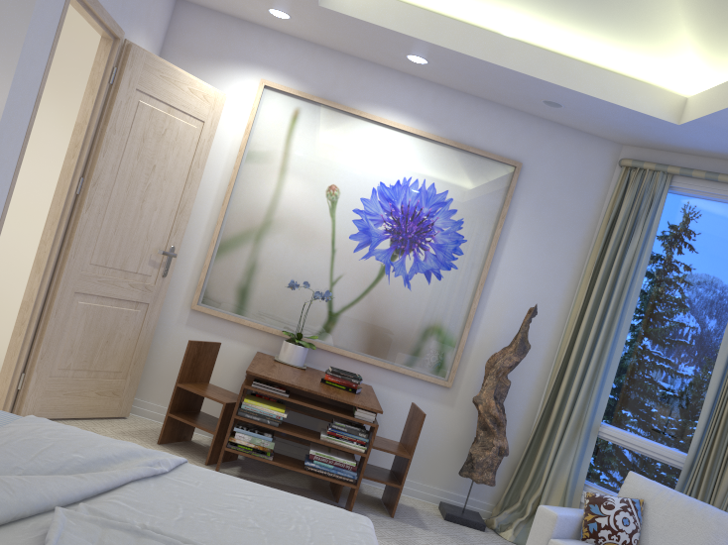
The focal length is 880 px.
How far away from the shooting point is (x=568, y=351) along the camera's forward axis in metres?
5.45

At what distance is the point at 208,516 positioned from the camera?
2.29 m

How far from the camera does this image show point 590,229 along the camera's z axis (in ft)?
18.1

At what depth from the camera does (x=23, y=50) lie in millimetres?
3253

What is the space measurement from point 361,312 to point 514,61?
69.4 inches

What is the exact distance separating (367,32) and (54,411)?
2.64 metres

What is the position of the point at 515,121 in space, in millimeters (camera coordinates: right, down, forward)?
(935, -934, 5468)

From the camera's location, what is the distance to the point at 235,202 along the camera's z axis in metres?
5.37

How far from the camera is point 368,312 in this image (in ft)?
17.8

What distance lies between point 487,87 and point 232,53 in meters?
1.55

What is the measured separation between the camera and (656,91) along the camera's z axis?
15.3 ft

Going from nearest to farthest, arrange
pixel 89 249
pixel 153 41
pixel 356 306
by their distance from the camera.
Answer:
1. pixel 89 249
2. pixel 153 41
3. pixel 356 306

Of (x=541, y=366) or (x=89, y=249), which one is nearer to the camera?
(x=89, y=249)

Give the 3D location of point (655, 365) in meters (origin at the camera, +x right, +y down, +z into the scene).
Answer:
(1.72, 0.55, 5.19)

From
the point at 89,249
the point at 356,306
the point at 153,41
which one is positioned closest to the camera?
the point at 89,249

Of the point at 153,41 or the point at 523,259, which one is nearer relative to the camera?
the point at 153,41

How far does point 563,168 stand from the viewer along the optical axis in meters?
5.49

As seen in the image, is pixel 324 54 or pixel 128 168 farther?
pixel 324 54

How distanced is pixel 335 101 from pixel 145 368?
6.59ft

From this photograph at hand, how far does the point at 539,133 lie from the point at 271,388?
2344mm

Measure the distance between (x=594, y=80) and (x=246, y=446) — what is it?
8.65 ft

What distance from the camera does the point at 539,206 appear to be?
549 cm

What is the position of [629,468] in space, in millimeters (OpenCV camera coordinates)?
(1548, 1143, 5102)
